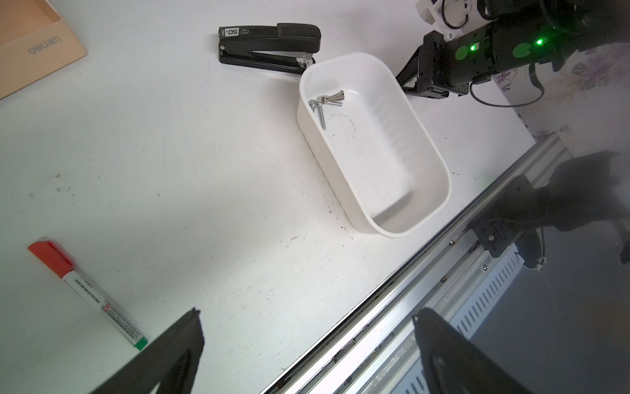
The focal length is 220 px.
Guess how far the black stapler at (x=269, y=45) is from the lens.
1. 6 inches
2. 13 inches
2
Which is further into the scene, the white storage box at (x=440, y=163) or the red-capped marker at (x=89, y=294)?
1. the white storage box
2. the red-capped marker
1
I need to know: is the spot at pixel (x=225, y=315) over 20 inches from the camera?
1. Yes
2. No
2
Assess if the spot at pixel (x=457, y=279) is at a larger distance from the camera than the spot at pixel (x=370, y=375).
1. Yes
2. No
1
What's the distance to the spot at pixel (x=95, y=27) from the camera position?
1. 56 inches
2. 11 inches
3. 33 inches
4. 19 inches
2
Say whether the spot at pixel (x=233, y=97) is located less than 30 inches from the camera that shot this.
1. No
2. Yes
2
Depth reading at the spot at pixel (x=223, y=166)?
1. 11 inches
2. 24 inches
1
